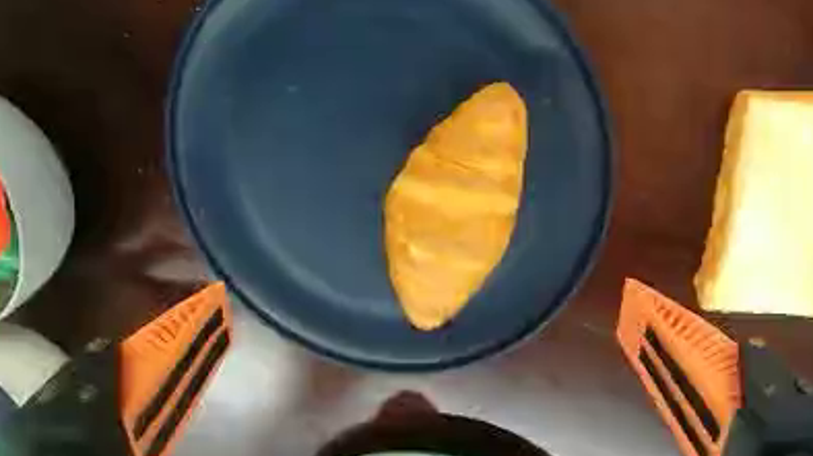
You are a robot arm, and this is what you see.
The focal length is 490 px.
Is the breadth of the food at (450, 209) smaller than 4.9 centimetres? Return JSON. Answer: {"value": false}
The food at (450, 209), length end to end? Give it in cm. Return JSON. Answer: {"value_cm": 12.2}
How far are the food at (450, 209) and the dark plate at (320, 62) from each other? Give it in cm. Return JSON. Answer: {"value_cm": 11.2}
